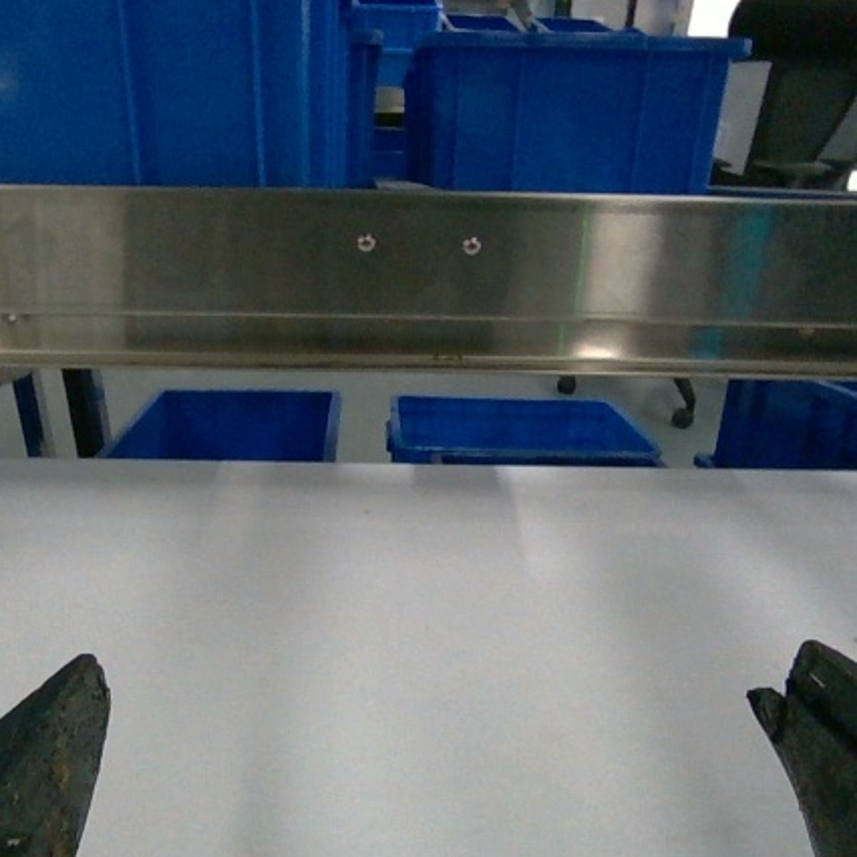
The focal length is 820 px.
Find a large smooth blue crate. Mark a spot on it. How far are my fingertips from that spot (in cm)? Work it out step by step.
Where the fingertips would meet: at (448, 684), depth ~ 10.0 cm
Large smooth blue crate: at (580, 131), depth ~ 90.0 cm
Ahead = object depth - fingertip depth = 90.0 - 10.0 = 80.0 cm
Right of the fingertips ~ 21.6 cm
Down from the fingertips ~ -43.4 cm
Distance = sqrt(ahead**2 + right**2 + down**2) = sqrt(80.0**2 + 21.6**2 + (-43.4)**2) = 93.5 cm
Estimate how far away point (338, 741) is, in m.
0.349
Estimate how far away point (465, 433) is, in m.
1.513
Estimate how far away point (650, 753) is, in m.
0.346
